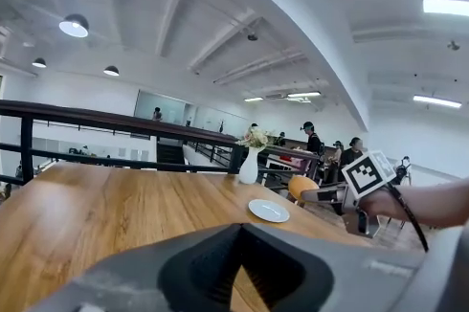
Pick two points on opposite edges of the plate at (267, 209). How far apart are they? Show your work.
Physical span ≈ 15.7 cm
Opposite edges: (248, 205), (289, 217)
Apparent span = √((289 - 248)² + (217 - 205)²) = 43 px
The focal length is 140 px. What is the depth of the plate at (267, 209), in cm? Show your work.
Distance = focal length · physical span / apparent span = 140 · 15.7 / 43 = 51.1 cm
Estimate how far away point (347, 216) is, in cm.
24.1
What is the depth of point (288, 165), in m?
2.23
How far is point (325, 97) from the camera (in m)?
4.33
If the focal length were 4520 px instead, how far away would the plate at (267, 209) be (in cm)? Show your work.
Distance = focal length · physical span / apparent span = 4520 · 15.7 / 43 = 1650.3 cm
